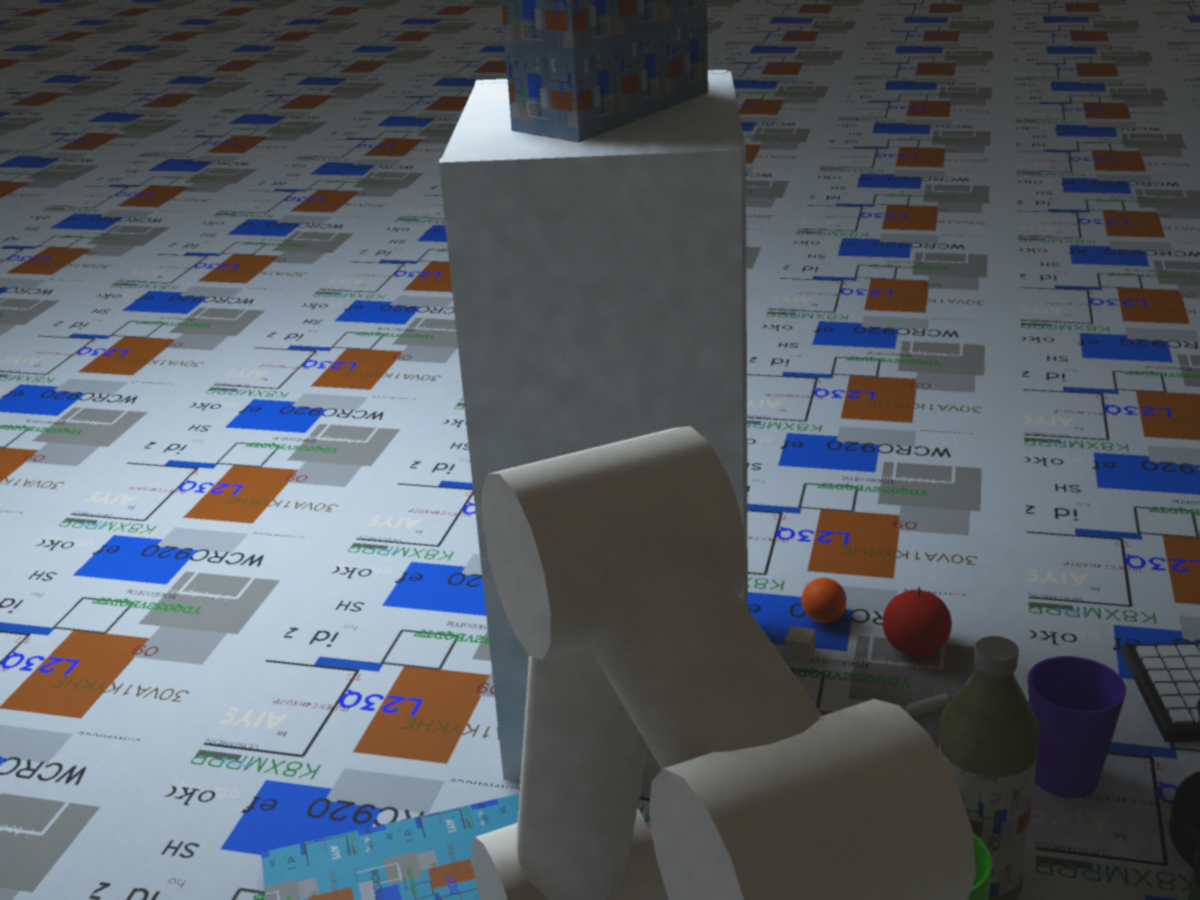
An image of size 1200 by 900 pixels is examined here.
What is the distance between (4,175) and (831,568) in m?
2.24

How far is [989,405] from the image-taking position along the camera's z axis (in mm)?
1853

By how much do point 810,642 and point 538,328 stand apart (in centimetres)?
48.3

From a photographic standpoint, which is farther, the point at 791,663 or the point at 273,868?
the point at 791,663

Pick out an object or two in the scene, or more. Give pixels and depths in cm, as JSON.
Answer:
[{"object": "cup", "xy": [1071, 731], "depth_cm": 116.1}, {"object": "block", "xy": [800, 645], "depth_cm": 137.8}]

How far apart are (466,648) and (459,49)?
280.3 cm

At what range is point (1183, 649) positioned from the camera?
1.35 meters

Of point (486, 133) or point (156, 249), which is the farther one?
point (156, 249)

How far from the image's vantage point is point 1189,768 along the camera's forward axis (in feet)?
4.03

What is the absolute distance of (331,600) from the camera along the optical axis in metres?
1.53

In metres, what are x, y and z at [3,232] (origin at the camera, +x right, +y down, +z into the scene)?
(-1.111, -0.405, 2.699)

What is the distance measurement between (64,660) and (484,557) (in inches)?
21.71

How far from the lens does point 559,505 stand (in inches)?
24.54

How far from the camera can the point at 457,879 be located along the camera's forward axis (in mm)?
1130

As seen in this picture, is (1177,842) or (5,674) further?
(5,674)

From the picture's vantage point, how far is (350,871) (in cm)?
114.3

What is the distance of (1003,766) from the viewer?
3.389ft

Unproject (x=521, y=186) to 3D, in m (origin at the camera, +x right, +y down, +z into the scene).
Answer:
(-0.055, -0.184, 1.011)
